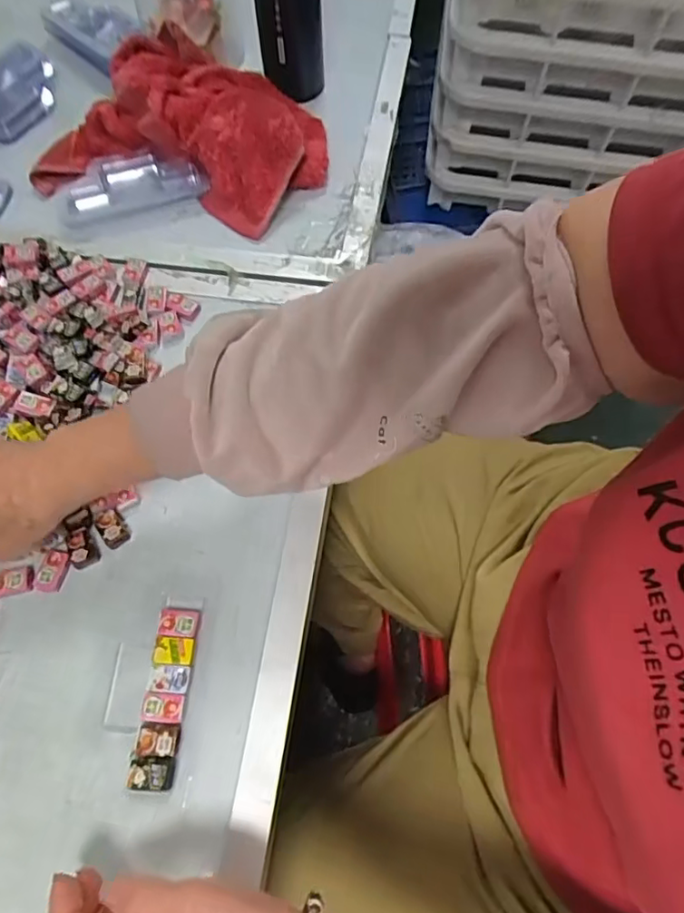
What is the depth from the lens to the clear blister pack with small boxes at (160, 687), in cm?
37.0
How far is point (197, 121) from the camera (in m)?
0.509
